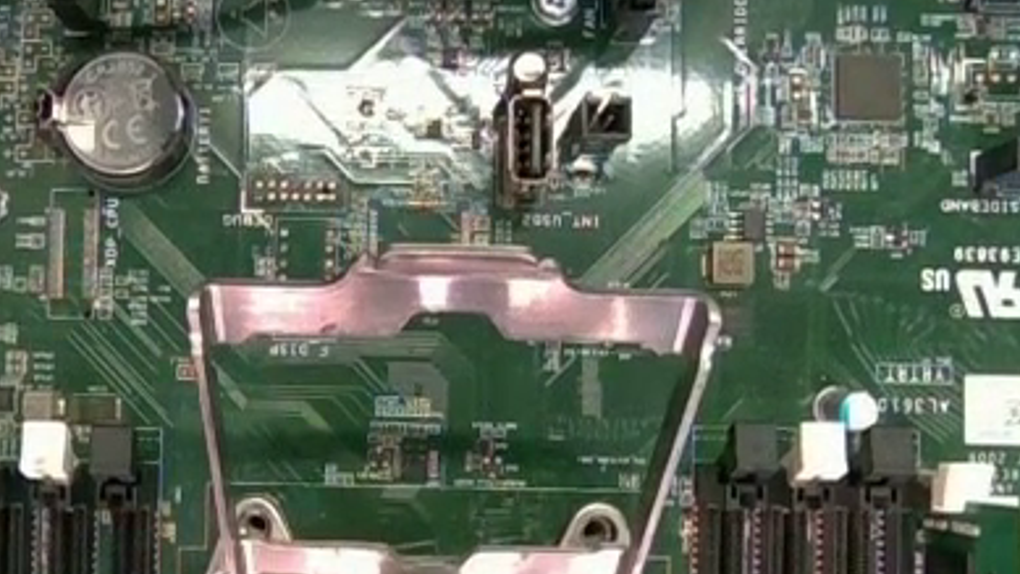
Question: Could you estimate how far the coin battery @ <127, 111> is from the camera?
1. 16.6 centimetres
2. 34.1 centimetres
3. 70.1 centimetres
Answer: 1

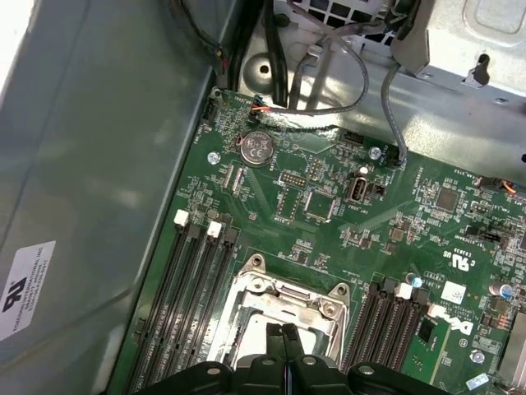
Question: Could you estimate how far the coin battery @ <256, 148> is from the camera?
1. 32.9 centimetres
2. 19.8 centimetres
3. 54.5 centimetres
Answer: 2

